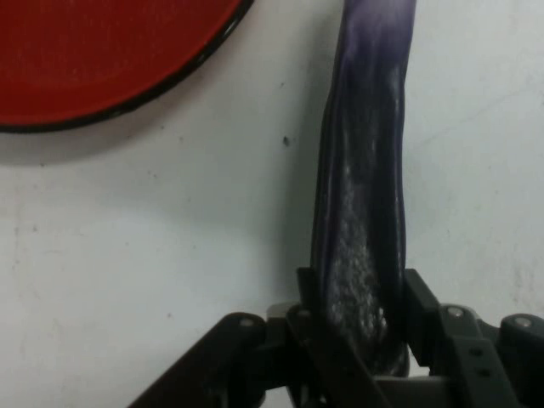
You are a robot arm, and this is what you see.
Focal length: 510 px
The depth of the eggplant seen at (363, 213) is 178 mm.
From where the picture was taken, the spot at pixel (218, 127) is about 232 mm away.
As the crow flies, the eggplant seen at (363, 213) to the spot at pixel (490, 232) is 81 mm.
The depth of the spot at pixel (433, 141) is 227 mm.
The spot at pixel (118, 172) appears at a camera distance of 235 mm.
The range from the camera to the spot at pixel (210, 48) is 213 mm.
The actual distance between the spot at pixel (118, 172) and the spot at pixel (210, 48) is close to 71 mm.
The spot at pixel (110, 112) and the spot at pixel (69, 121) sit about 17 mm from each other.
